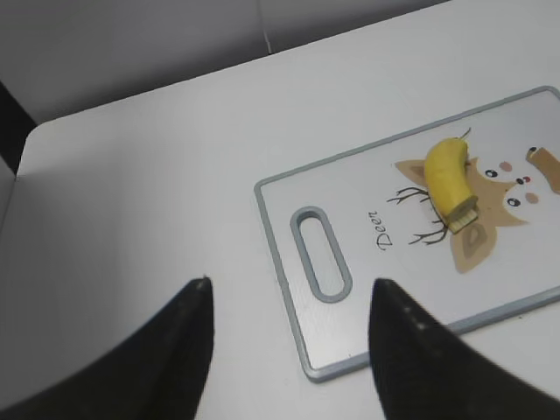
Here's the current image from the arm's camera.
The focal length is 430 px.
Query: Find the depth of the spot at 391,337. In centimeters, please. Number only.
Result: 9.8
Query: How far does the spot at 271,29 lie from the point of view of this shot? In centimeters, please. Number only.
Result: 63.7
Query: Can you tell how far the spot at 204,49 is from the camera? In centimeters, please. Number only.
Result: 63.2
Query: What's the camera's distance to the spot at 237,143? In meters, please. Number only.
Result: 0.533
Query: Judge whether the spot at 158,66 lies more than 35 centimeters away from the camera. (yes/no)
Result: yes
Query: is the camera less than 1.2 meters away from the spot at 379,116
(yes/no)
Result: yes
